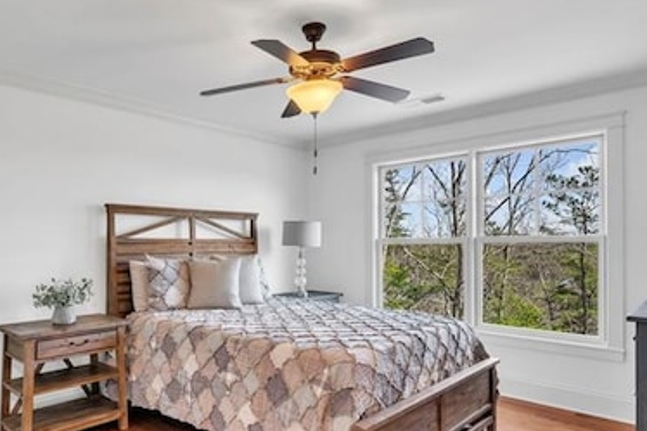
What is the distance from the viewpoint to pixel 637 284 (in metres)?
3.87

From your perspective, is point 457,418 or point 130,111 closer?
point 457,418

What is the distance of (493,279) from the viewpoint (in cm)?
460

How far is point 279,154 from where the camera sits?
5454mm

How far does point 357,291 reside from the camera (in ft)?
17.4

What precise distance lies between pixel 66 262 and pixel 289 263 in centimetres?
258

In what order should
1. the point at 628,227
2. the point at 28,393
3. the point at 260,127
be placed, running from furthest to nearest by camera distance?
the point at 260,127, the point at 628,227, the point at 28,393

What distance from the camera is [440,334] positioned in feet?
10.0

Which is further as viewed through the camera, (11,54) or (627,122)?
(627,122)

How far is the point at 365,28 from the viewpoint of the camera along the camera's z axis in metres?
2.81

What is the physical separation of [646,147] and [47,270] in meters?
4.34

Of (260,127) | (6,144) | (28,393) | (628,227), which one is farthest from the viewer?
(260,127)

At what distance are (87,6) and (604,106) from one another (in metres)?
3.60

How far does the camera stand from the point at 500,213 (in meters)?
4.58

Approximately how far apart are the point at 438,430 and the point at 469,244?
7.07 ft

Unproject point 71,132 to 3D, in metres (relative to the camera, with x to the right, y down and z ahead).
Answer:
(-1.91, -0.63, 3.54)

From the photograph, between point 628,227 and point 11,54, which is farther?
point 628,227

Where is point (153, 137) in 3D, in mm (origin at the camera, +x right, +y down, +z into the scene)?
(-1480, -665, 4138)

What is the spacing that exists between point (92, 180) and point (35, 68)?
0.90m

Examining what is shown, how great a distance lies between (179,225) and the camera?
430 cm

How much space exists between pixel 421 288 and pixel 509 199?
113 cm

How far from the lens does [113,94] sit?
3.69 metres

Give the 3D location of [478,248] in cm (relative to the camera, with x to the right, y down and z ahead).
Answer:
(133, 31, 463)
